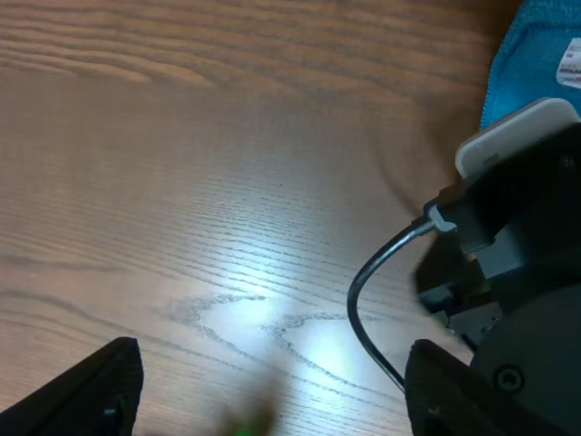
**If you stood in front of the camera looking at it, would the blue cloth @ (552, 22) be on your left?**
Yes.

**If this photo were printed on thin paper and viewed from the printed side, on which side would the tag @ (576, 64) be: right or left?**
Right.

